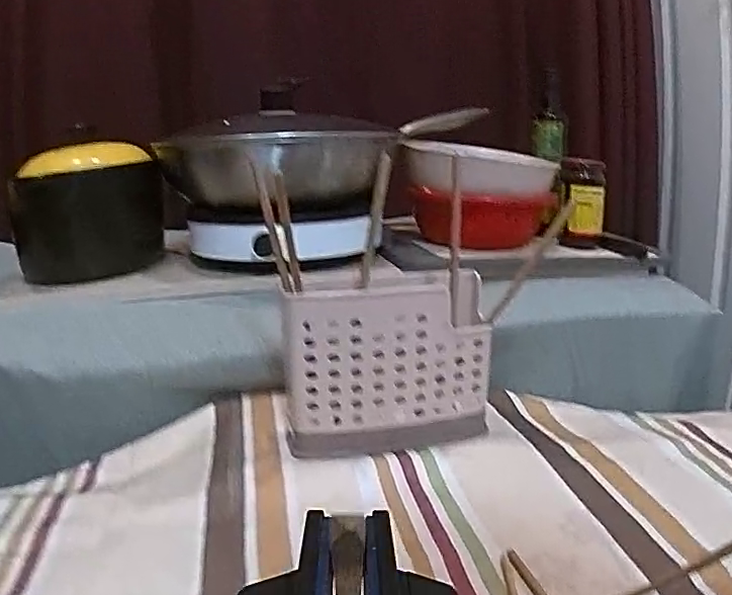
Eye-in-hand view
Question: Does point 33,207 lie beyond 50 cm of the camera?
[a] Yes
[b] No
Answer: [a]

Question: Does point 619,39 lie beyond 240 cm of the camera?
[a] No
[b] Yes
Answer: [a]

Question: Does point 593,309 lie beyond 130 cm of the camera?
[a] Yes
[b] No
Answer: [b]

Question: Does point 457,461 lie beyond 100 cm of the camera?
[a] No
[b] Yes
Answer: [a]

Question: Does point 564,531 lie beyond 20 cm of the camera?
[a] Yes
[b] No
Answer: [a]

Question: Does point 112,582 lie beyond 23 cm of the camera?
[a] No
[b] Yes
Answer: [b]

